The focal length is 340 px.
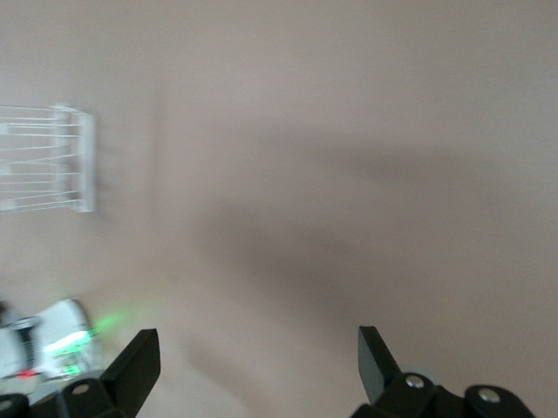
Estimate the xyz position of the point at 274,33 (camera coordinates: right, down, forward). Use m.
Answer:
(-0.010, -0.241, 0.457)

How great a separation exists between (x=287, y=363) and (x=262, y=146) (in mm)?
348

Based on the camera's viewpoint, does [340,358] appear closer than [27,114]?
Yes

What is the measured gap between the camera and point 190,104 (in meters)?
0.564

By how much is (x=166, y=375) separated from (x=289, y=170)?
1.860 feet

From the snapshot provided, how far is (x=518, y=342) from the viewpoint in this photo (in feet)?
1.177

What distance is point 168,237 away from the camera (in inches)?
25.82

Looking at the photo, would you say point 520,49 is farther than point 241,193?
No

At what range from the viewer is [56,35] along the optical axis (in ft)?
2.502

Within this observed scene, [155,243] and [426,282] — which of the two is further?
[155,243]

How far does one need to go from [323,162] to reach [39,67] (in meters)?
0.811

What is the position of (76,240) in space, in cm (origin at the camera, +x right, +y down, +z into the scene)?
(-53.7, 8.0, 87.7)

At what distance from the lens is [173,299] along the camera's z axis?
681mm

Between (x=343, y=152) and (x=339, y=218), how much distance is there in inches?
3.39

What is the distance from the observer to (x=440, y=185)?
37.5cm

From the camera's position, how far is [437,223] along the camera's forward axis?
1.260ft

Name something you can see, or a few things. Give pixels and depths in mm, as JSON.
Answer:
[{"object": "cup holder", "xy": [48, 161], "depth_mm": 859}]

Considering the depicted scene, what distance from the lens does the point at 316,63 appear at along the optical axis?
16.98 inches
